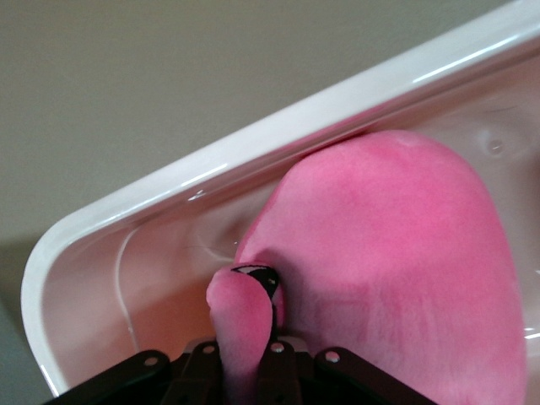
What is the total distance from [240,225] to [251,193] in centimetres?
2.8

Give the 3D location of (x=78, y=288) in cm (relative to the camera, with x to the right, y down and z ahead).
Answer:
(-10.1, 4.4, 16.9)

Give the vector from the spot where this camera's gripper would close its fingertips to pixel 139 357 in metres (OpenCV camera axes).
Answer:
(-0.034, -0.008, -0.054)

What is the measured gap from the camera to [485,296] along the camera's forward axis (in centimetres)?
16.8

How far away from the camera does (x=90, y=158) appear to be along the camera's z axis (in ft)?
0.971

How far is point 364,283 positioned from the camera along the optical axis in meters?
0.165

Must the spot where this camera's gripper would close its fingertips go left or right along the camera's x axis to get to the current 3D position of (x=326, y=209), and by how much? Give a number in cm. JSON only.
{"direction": "right", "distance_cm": 3.9}

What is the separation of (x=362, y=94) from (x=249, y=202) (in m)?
0.175

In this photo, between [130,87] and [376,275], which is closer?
[376,275]

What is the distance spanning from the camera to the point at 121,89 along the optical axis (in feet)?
0.910

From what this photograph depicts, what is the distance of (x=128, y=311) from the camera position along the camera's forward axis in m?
0.205

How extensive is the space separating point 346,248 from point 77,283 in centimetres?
14.0

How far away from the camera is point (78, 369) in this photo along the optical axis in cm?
16.5

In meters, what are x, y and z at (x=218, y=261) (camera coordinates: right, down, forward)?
(-0.045, 0.049, 0.276)

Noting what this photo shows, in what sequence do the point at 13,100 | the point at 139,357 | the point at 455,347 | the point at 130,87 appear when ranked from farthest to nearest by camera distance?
1. the point at 13,100
2. the point at 130,87
3. the point at 455,347
4. the point at 139,357

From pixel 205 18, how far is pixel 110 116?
0.117m

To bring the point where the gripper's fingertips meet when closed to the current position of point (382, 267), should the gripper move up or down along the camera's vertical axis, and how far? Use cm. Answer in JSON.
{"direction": "up", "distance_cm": 2.8}

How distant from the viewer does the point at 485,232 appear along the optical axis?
0.173m

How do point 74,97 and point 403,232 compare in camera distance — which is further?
point 74,97

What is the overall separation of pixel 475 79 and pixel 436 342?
159 millimetres

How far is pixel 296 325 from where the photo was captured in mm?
167

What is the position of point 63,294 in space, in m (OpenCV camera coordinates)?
(-0.103, 0.045, 0.160)

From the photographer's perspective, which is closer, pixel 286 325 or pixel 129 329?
pixel 286 325

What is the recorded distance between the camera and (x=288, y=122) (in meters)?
0.105

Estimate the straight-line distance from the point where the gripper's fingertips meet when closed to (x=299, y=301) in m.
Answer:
0.027

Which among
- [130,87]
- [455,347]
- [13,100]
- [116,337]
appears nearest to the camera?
[455,347]

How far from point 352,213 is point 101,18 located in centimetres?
26.3
